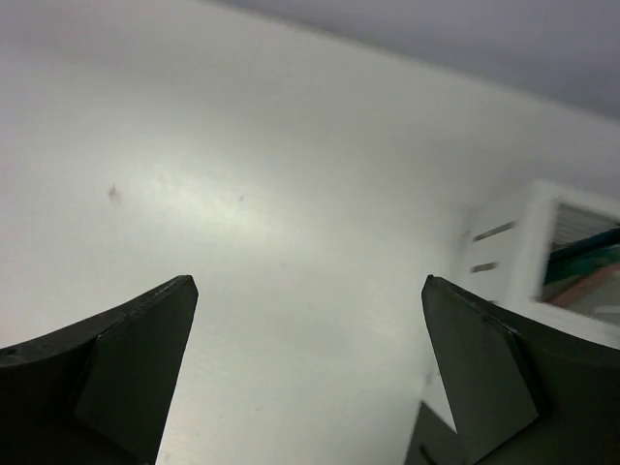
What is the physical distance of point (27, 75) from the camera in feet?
1.555

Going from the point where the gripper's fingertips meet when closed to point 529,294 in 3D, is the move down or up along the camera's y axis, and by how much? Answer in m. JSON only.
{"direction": "down", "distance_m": 0.025}

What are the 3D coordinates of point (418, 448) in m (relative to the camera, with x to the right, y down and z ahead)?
(0.096, 0.188, 0.327)

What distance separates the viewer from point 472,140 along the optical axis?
17.24 inches

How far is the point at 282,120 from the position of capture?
450 millimetres

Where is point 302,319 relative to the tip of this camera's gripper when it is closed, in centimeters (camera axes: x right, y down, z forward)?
(-0.4, 7.2, 25.1)

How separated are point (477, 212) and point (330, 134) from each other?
0.609 ft

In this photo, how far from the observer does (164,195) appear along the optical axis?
0.434 m

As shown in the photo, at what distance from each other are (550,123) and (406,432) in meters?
0.382

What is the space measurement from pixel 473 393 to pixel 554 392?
0.123 feet

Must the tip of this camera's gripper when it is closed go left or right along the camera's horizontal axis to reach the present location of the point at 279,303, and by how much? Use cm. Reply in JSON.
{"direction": "left", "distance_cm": 2.9}

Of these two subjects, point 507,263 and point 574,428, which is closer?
point 574,428

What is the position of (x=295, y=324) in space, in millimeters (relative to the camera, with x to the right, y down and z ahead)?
(-11, 97, 399)

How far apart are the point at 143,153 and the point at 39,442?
42.5 cm

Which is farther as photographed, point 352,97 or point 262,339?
point 352,97

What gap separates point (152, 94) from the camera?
0.463 meters

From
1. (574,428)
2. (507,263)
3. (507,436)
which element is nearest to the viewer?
(574,428)

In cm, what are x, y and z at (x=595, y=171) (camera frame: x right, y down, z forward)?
(32.5, -6.6, 42.5)

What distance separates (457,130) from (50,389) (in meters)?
0.458

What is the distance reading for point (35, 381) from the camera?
6.4cm

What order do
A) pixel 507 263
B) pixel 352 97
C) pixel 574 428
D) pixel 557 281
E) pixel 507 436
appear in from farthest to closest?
pixel 352 97 > pixel 557 281 > pixel 507 263 > pixel 507 436 > pixel 574 428

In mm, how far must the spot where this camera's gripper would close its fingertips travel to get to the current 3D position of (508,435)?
83

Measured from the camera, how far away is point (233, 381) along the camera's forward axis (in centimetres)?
38.8

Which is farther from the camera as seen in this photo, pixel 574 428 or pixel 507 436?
pixel 507 436

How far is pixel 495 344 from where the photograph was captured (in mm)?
89

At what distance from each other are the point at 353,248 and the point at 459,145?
0.568 feet

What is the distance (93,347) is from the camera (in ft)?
0.267
